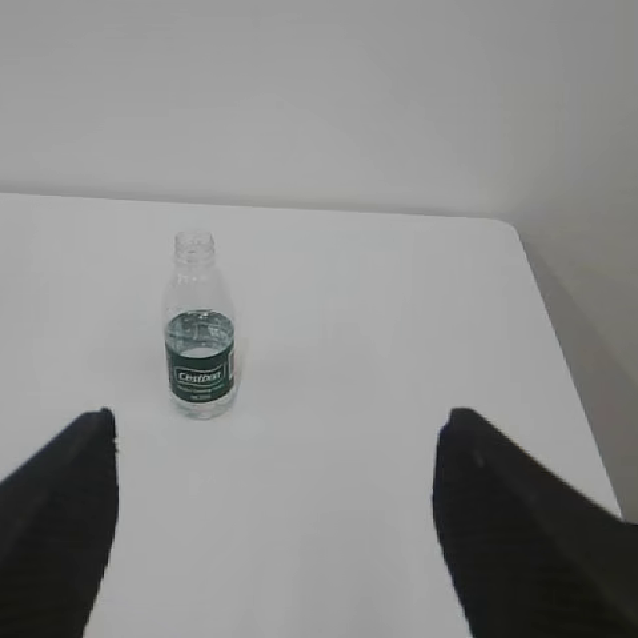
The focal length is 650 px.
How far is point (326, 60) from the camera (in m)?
0.696
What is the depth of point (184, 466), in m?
0.524
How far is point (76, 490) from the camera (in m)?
0.098
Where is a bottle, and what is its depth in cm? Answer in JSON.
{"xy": [199, 315], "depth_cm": 51.0}
